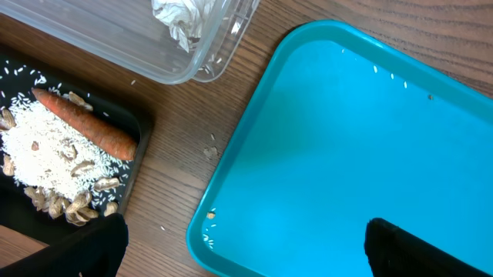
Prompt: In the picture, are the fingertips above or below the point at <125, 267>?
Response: Above.

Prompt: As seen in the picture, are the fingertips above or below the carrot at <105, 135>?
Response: Below.

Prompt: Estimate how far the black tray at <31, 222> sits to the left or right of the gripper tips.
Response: Left by 26.5 centimeters.

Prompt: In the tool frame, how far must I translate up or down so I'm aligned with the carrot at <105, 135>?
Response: Down by 3.4 centimeters.

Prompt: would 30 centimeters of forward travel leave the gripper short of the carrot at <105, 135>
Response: No.

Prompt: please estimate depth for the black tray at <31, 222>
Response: 30.5 centimeters.

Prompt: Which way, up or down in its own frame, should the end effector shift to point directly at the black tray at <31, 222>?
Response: Down.

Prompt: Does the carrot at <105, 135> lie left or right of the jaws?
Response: Left.

